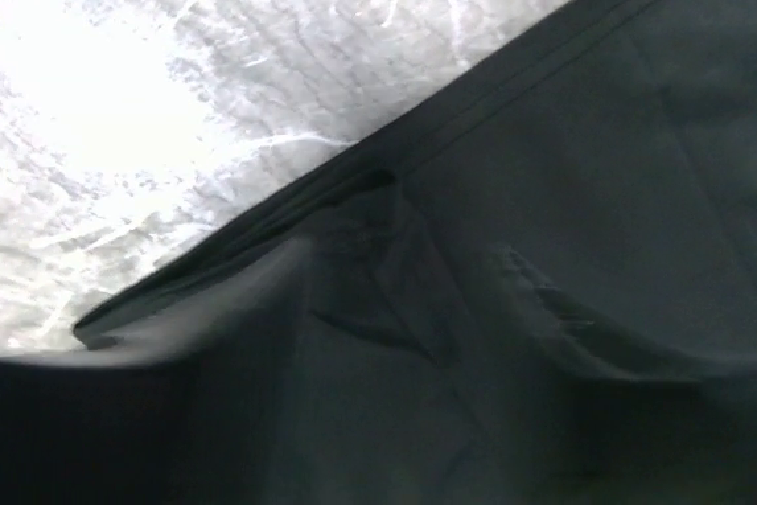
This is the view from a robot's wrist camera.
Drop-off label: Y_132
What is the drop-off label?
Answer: Y_132
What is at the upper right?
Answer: dark fabric
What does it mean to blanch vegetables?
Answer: boil briefly, then chill in ice water
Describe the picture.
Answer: A close-up of dark, creased fabric with a stitched edge lying on a pale, scratched, brightly lit surface, with blurry dark shapes at the bottom.
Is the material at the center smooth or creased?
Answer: creased
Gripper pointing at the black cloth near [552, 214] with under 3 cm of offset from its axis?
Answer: No.
